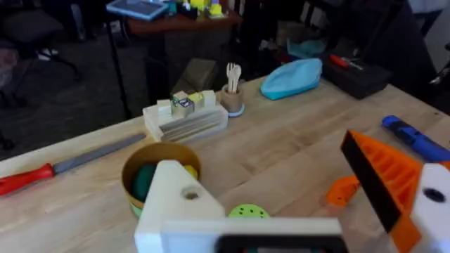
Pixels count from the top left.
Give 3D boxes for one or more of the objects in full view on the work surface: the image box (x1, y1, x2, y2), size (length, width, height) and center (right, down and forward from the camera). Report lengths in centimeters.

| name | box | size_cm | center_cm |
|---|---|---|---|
| orange plastic object | [326, 176, 360, 207] | [4.2, 2.3, 7.6] | [23.6, 13.1, 51.8] |

